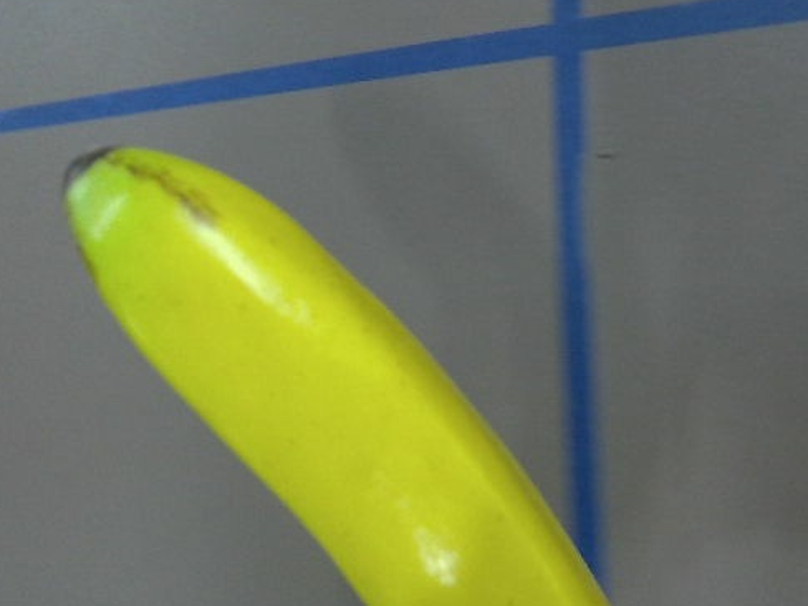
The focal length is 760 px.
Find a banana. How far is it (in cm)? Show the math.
Pixel: (283, 353)
Edge pixels: (292, 509), (451, 385)
Span in pixels = sqrt((451 - 292)^2 + (509 - 385)^2) = 202 px
Actual span: about 3.4 cm
Depth = focal length * actual span / span in pixels = 760 * 3.4 / 202 = 12.8 cm
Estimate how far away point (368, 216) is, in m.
0.270
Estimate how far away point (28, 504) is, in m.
0.334
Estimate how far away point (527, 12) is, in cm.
24.8
